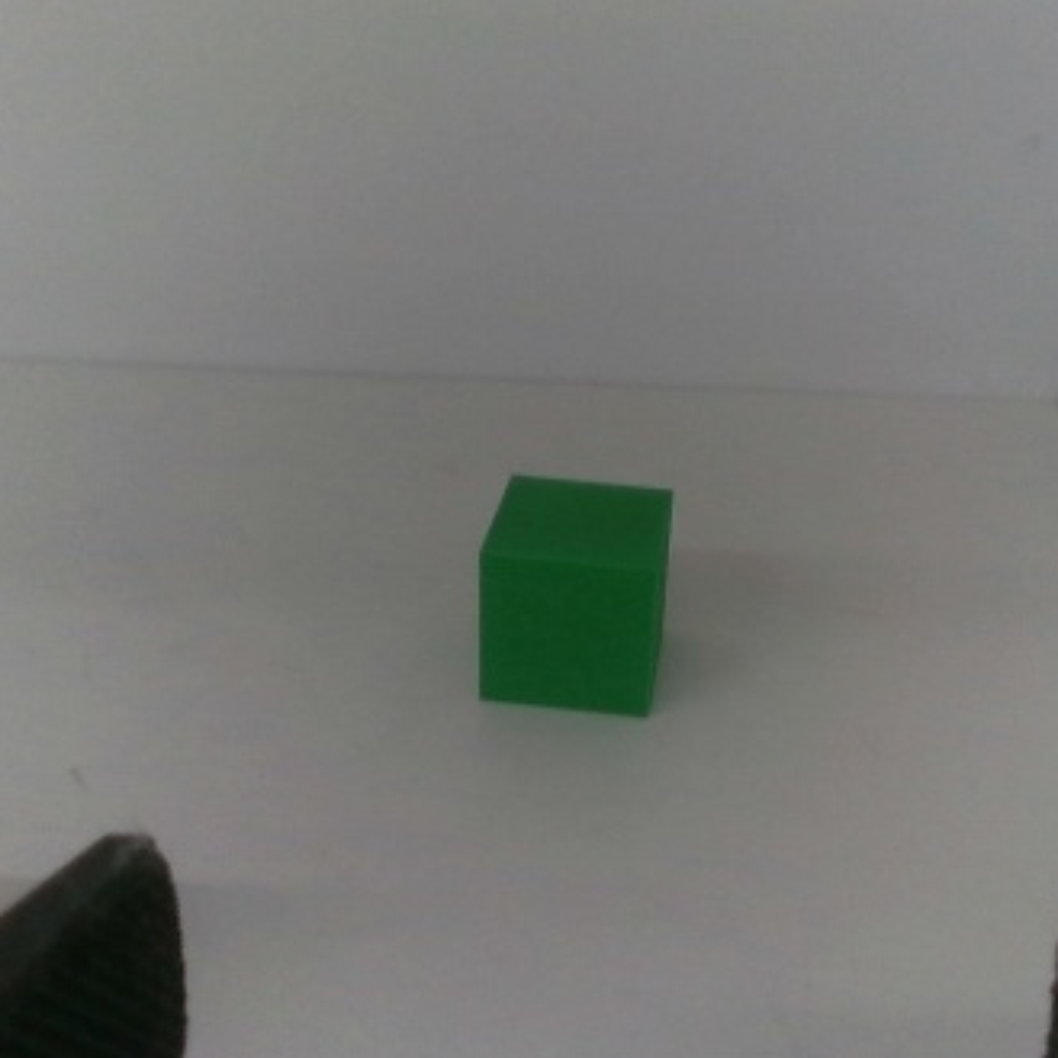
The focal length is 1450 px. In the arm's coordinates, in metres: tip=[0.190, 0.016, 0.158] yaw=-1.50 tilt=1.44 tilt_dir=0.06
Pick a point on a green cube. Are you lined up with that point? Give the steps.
Green cube: pixel (580, 596)
Spot straight below the gripper: below the image
Gap right in the image ≈ 0.008 m
Gap up in the image ≈ 0.267 m
Image right, in the arm's axes = (cos(yaw), sin(yaw)) = (cos(-1.50), sin(-1.50)) = (0.071, -0.997)
Image up, in the arm's axes = (-sin(yaw), cos(yaw)) = (0.997, 0.071)
Move = gap right × image right + gap up × image up = 0.008 × (0.071, -0.997) + 0.267 × (0.997, 0.071) = (0.267, 0.011) m
Goal = tip + move = (0.190, 0.016) + (0.267, 0.011) = (0.457, 0.027) m
Distance to move = √(0.267² + 0.011²) = 0.267 m
Lined up (within 0.02 m)? 0.267 ≥ 0.02, so no
